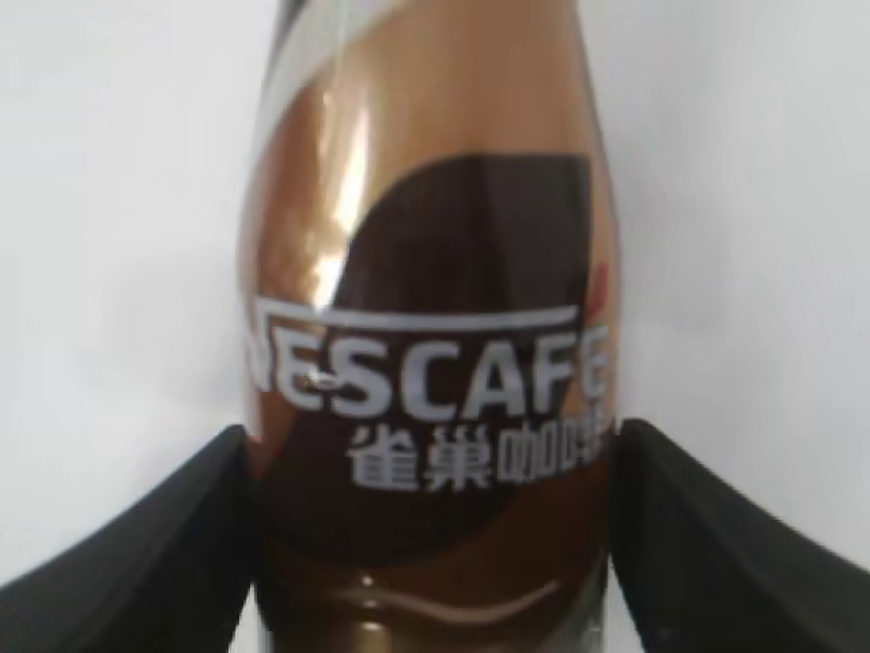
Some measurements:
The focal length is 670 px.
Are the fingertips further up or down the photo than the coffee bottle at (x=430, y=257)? The fingertips are further down in the photo.
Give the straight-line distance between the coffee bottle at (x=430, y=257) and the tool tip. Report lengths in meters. That's about 0.052 meters.
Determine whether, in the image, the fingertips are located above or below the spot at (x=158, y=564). The fingertips appear above the spot at (x=158, y=564) in the image.
